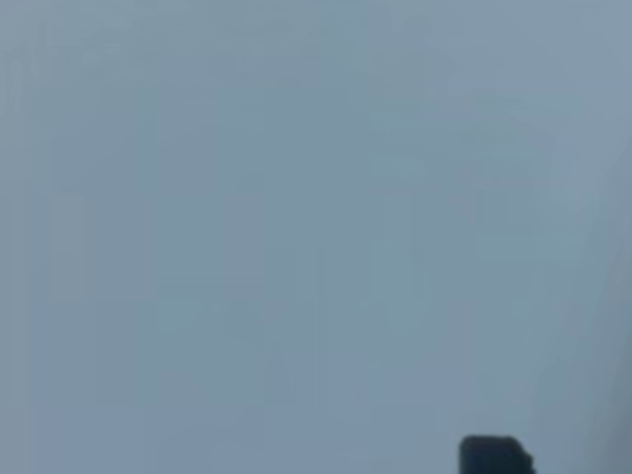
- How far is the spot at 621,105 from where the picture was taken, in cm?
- ~74.6 centimetres
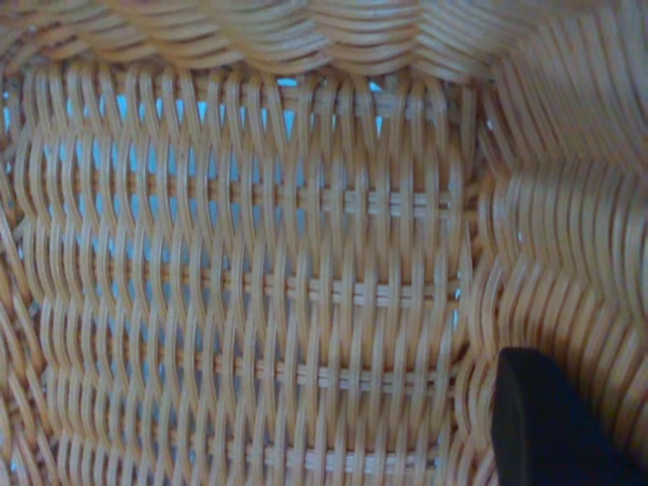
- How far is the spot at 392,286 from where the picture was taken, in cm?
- ~17.8 centimetres
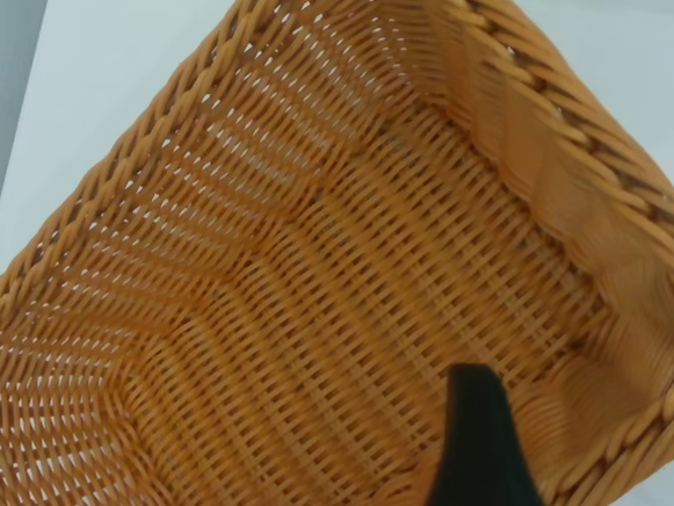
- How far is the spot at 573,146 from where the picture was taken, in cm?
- ~19.5 centimetres
